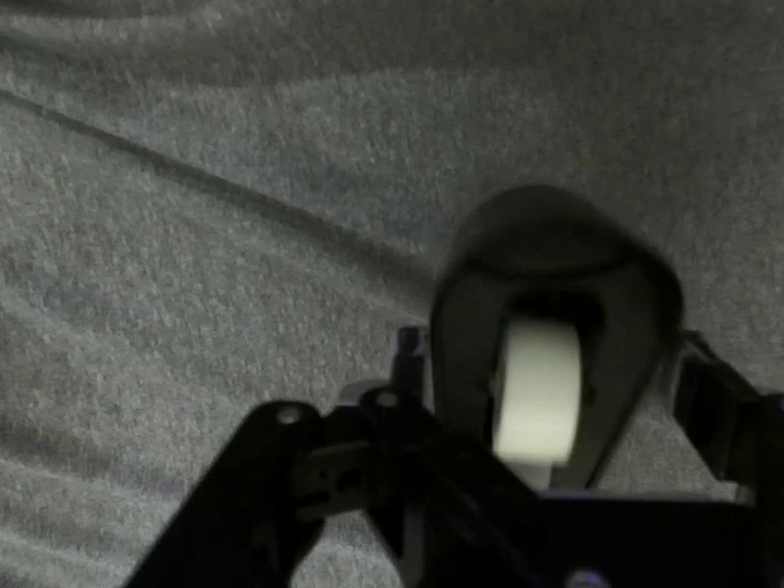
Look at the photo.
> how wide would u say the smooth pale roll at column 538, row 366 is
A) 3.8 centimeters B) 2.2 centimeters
B)
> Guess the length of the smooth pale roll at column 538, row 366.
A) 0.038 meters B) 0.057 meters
A)
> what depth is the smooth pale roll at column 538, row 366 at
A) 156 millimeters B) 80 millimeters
A)
